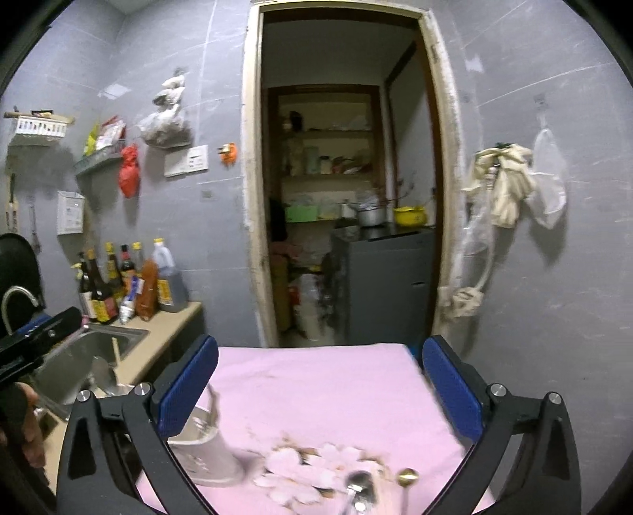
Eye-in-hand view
Which is closer to where the photo was taken from, the holder seen at x=206, y=456 or the grey cabinet seen at x=388, y=281? The holder.
Compare the depth of the surface at x=156, y=267 and the surface at x=383, y=144; which is closer to the camera? The surface at x=156, y=267.
In three-dimensional space, how far apart are the surface at x=260, y=325 and the holder seen at x=206, y=456? No need to be exact. 68 centimeters.
What is the Euclidean distance between the surface at x=366, y=208 and the open doorway seen at x=340, y=206? No need to be exact. 59 centimeters.
